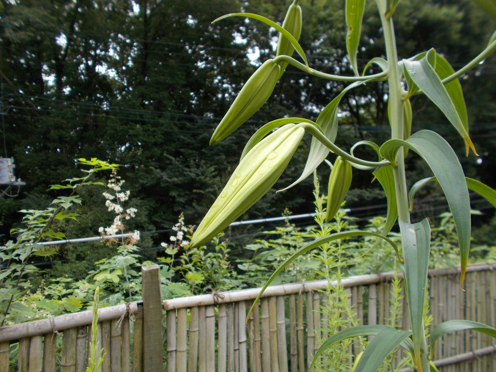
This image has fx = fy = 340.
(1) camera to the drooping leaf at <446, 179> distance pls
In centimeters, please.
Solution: 24.6 centimeters
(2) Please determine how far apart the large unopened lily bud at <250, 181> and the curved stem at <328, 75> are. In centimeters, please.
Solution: 14.2 centimeters
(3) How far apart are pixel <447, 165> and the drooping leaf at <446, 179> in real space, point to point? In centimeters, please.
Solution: 1.3 centimeters
